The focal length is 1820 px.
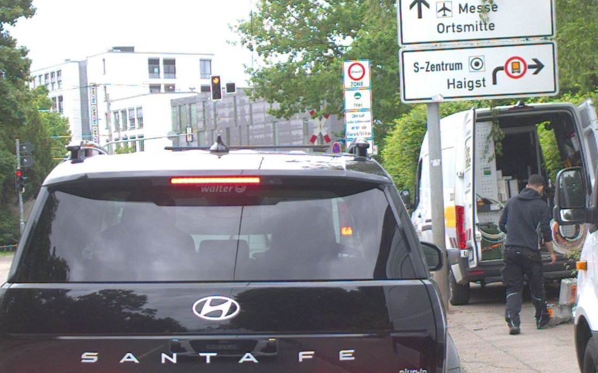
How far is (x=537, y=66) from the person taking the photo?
23.2 m

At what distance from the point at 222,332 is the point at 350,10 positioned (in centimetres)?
6226

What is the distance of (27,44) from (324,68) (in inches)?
396

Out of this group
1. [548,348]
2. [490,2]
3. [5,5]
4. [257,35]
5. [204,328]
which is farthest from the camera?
[257,35]

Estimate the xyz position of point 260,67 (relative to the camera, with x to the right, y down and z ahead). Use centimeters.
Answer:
(-138, -424, 6539)

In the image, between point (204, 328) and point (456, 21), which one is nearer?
point (204, 328)

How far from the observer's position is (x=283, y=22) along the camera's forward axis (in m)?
65.4

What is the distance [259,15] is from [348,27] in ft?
10.5

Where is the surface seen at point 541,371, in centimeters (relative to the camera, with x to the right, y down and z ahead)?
(207, 157, 1557)

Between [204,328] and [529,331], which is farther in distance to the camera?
[529,331]

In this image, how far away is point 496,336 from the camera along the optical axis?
1940 centimetres

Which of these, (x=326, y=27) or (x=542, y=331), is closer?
(x=542, y=331)

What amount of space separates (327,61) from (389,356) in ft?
185

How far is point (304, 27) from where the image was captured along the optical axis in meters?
66.0

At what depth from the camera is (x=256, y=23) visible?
63.2 metres

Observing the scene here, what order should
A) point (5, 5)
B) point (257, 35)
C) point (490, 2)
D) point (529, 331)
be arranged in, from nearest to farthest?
point (529, 331)
point (490, 2)
point (5, 5)
point (257, 35)

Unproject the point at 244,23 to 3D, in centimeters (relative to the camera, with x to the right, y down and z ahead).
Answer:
(-186, -559, 6312)

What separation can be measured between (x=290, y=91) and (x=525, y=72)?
41312mm

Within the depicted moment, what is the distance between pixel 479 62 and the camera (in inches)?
919

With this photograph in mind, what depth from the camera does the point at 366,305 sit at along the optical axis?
6483mm

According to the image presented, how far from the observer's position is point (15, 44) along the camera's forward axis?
59730 mm

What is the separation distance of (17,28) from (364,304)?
2198 inches

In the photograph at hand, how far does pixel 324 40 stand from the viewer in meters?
64.2
